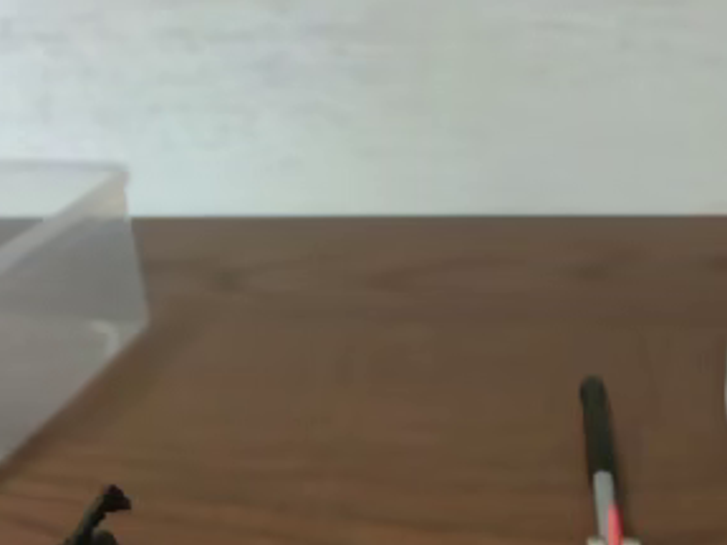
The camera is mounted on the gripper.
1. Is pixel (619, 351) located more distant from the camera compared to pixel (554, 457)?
yes
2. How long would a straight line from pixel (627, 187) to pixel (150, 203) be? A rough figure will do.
The Euclidean distance from pixel (627, 187) to pixel (150, 203) measures 37 centimeters.
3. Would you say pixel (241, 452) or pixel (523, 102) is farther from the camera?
Looking at pixel (241, 452) and pixel (523, 102), the one further back is pixel (523, 102).
